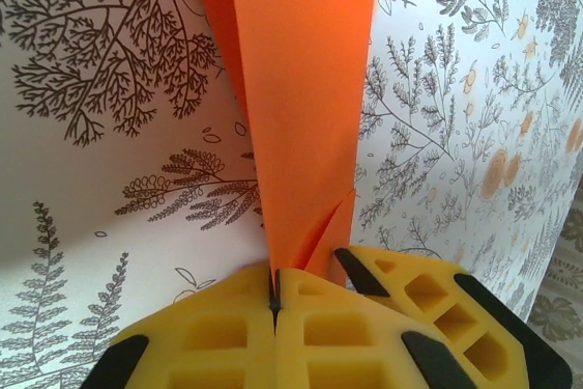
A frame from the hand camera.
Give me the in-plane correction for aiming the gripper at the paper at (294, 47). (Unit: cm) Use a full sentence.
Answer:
The horizontal and vertical correction to target the paper at (294, 47) is 0.6 centimeters to the right and 4.4 centimeters up.
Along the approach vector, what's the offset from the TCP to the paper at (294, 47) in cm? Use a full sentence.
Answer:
To be level with the paper at (294, 47), the gripper must still advance 5.2 centimeters.
